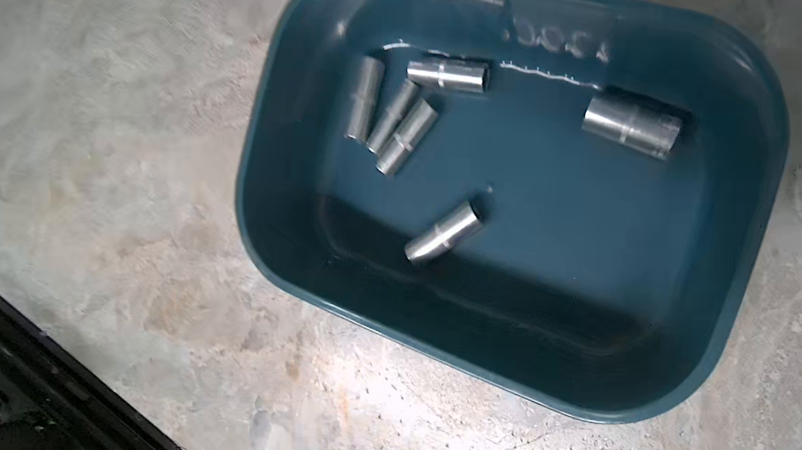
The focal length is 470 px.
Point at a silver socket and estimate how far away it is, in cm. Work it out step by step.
Position in the image: (459, 222)
Endpoints: (410, 260), (476, 212)
Size in pixels = √((476 - 410)² + (260 - 212)²) = 82 px
True size ≈ 4.7 cm
Distance = focal length × true size / size in pixels = 470 × 4.7 / 82 = 26.9 cm
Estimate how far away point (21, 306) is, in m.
0.391
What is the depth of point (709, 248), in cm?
23.0
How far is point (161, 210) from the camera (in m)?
0.342
